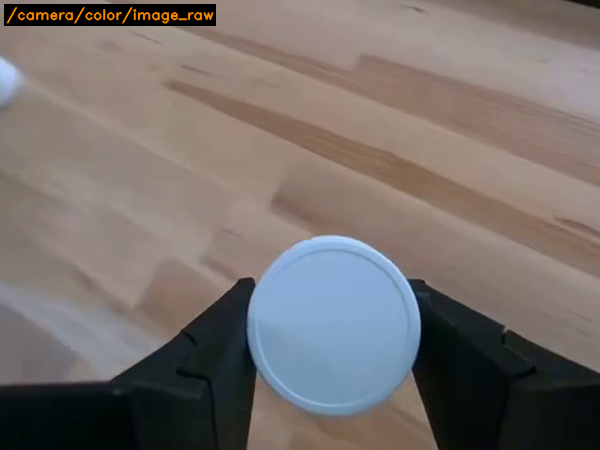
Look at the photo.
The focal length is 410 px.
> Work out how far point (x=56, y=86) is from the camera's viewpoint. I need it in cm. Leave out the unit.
30.6
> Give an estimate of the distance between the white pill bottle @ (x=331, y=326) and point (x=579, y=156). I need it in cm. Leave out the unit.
19.1
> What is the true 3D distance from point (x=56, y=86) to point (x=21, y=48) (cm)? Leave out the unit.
6.1
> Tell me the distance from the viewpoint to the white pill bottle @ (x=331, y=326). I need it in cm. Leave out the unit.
8.2
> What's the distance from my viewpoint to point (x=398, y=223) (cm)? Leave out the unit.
21.9
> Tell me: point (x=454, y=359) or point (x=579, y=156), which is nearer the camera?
point (x=454, y=359)
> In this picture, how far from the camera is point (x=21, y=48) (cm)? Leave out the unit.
32.7
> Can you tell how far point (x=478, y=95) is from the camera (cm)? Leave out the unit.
22.5
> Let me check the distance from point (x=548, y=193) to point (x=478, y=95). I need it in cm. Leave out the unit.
6.5
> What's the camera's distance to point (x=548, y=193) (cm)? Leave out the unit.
20.5
